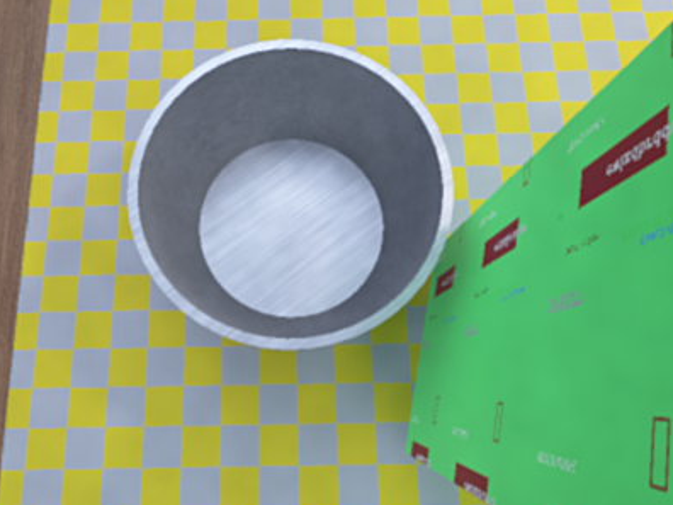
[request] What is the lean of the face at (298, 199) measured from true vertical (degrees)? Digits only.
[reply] 90
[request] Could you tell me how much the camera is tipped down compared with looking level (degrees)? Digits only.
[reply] 77
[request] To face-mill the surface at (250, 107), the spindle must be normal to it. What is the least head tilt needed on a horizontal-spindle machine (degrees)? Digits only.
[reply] 16
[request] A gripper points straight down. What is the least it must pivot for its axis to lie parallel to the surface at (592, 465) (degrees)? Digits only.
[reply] 0
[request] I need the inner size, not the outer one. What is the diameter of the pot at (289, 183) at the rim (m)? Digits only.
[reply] 0.130
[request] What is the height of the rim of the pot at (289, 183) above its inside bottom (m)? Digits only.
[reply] 0.068
